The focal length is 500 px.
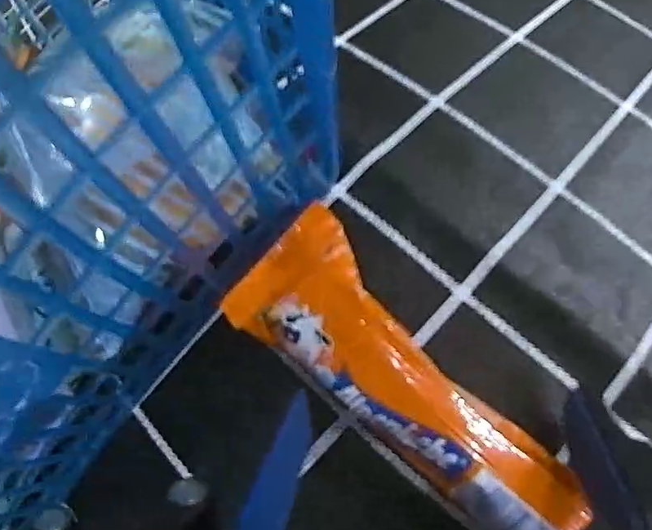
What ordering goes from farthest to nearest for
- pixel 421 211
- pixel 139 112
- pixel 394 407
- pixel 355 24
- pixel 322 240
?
pixel 355 24 → pixel 421 211 → pixel 322 240 → pixel 394 407 → pixel 139 112

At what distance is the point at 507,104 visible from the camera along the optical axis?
0.542 feet

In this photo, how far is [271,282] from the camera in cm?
13.2

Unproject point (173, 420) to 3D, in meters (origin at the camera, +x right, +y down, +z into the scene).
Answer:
(-0.050, 0.048, 0.149)

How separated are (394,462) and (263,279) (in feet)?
0.202

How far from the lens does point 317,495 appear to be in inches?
5.21

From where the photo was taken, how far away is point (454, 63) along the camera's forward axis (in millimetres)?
177

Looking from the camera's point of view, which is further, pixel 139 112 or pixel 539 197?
pixel 539 197

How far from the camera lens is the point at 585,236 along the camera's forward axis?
0.465 ft

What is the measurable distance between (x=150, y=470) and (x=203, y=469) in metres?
0.020

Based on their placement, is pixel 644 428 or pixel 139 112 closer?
pixel 139 112

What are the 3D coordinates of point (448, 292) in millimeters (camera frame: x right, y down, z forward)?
(36, 8, 145)

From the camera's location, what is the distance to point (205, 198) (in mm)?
112

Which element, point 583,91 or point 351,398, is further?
point 583,91

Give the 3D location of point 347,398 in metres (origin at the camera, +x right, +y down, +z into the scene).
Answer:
(0.004, 0.031, 0.115)

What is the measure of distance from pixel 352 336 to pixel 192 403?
0.065 meters

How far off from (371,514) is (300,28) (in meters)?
0.125

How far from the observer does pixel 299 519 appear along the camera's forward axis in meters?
0.131

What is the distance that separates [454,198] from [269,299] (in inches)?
2.69

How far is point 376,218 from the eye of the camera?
0.522 feet

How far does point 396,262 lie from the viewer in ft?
0.499

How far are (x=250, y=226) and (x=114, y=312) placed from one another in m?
0.046

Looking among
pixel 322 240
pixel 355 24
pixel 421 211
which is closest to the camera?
pixel 322 240
